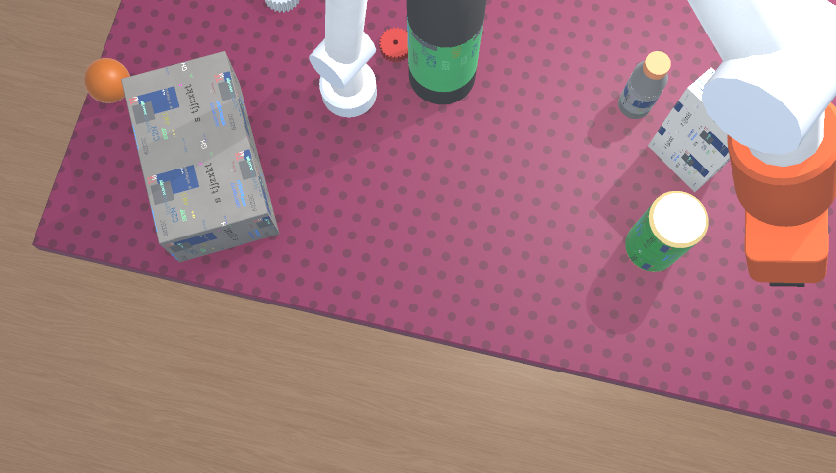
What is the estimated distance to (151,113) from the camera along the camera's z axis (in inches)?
40.41

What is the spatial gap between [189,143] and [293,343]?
998 mm

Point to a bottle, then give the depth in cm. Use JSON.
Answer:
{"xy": [645, 86], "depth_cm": 103.8}

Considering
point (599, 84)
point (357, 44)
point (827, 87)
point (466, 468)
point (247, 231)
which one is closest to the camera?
point (827, 87)

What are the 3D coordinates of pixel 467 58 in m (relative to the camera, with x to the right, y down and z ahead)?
(0.059, -0.209, 1.022)

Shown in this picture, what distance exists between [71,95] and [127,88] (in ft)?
3.938

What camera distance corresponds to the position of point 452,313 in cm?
105.3

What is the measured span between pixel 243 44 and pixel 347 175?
232mm

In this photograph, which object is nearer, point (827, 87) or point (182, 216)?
point (827, 87)

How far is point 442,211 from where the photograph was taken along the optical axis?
1088mm

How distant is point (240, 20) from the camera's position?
1160 mm

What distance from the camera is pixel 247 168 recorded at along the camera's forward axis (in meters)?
1.008

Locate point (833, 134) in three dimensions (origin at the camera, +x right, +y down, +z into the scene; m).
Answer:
(0.233, -0.057, 0.487)

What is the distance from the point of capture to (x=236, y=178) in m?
1.005

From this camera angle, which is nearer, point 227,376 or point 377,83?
point 377,83

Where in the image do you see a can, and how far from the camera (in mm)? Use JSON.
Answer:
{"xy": [666, 231], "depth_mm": 954}

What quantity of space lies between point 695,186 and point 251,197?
54.3cm

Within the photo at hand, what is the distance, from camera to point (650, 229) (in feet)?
3.157

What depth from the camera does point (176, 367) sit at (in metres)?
1.938
